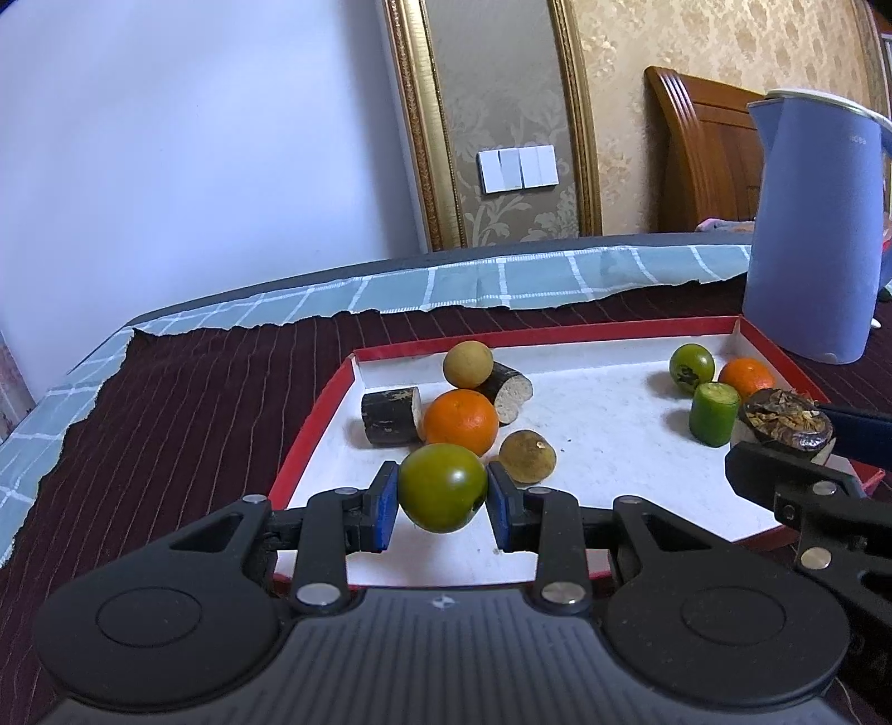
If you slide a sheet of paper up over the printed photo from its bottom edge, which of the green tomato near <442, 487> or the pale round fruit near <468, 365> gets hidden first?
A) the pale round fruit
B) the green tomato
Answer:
B)
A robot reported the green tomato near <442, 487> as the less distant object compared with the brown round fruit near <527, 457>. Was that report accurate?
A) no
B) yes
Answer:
B)
